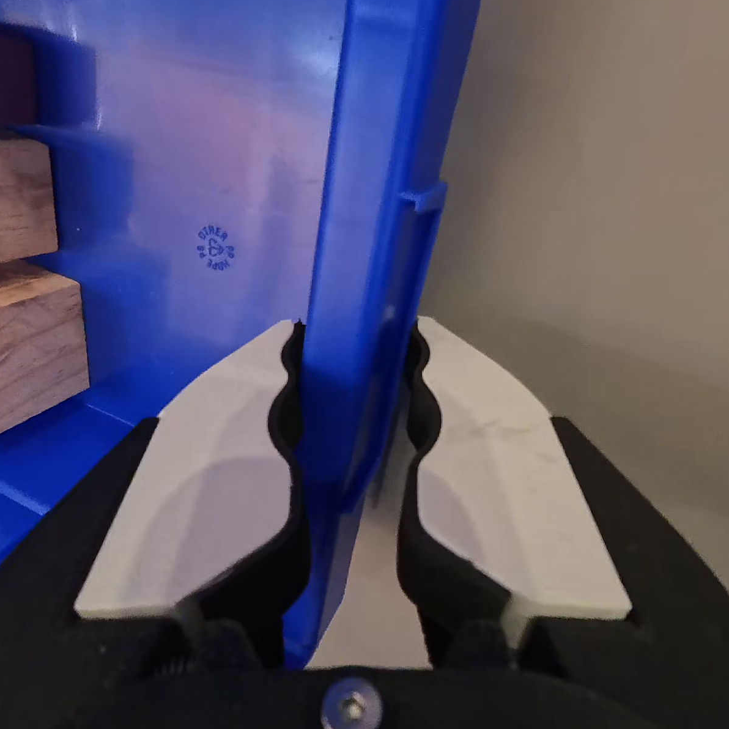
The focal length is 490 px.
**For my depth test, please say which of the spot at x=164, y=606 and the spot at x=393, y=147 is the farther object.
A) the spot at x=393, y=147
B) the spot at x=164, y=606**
A)

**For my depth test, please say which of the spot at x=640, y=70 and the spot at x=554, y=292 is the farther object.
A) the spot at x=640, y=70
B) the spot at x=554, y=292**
B)

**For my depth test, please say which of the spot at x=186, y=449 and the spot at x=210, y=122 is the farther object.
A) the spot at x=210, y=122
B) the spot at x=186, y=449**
A)

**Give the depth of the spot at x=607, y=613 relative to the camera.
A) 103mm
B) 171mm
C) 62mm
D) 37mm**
C)

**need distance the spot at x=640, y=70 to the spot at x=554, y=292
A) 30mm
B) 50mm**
B)

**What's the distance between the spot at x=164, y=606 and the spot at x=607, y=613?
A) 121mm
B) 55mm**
B)

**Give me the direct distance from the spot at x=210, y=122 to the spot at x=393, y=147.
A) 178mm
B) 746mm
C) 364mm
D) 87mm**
D)

